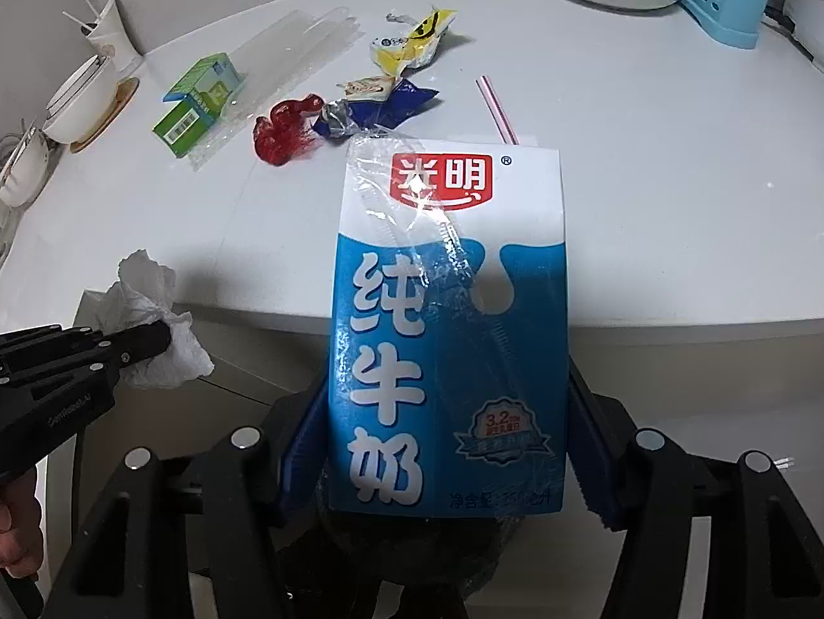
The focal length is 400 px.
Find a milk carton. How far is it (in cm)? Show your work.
Pixel: (447, 379)
Edge pixels: (334, 324), (566, 333)
Span in the image = sqrt((566 - 334)**2 + (333 - 324)**2) = 232 px
Actual span ~ 6.0 cm
Depth = focal length * actual span / span in the image = 400 * 6.0 / 232 = 10.3 cm
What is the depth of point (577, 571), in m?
0.728
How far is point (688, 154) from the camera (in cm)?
25.5
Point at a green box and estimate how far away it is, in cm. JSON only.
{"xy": [206, 87], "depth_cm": 32.2}
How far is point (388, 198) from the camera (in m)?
0.106
